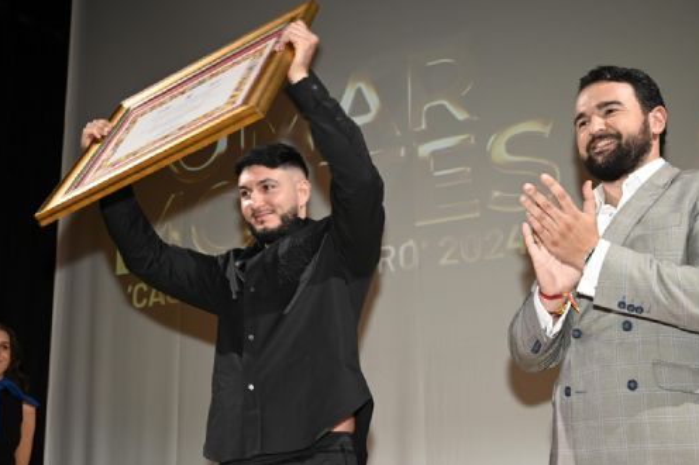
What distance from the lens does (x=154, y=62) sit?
4.86m

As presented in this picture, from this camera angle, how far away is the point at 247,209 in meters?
2.70

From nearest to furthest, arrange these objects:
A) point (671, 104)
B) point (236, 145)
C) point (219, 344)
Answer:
1. point (219, 344)
2. point (671, 104)
3. point (236, 145)

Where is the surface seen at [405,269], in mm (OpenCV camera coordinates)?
(218, 146, 3834)

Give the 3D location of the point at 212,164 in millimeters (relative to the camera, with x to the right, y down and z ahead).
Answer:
(-634, -315, 4518)

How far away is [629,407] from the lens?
6.26 ft

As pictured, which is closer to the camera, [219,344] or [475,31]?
[219,344]

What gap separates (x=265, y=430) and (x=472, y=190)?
5.40 ft

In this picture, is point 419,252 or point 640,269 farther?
point 419,252

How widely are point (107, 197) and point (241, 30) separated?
188 cm

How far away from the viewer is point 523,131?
3619 millimetres

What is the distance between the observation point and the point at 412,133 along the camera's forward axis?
12.8 ft

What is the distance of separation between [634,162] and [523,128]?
1486mm

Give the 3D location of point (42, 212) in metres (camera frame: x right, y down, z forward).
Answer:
(-0.84, -0.06, 2.67)

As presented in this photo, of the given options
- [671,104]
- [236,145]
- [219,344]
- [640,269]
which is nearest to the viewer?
[640,269]

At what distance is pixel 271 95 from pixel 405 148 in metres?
1.59

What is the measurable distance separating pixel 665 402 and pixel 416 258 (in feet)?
6.44

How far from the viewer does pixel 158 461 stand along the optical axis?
14.5 ft

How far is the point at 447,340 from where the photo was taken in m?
3.69

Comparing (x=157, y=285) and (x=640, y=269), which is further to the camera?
(x=157, y=285)

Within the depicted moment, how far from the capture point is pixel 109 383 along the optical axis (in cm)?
470

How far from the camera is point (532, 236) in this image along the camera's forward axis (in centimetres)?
211

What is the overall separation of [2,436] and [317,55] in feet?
7.31
